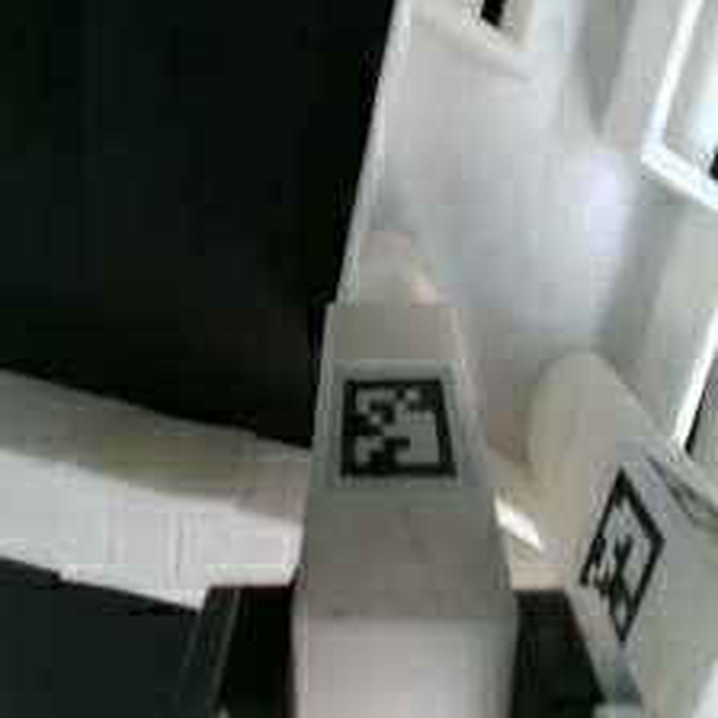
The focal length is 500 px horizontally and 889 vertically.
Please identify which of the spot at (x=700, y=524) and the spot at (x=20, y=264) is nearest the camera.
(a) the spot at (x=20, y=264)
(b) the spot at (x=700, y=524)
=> b
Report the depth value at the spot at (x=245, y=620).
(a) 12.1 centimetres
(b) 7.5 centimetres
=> b
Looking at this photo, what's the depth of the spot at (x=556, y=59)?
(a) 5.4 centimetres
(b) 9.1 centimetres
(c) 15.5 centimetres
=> c
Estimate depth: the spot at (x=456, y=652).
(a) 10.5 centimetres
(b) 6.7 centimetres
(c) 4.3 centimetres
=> b
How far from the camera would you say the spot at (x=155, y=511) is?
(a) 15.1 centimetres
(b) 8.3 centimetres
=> a
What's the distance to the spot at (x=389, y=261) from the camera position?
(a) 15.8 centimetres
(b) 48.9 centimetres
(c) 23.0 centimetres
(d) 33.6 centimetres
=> a
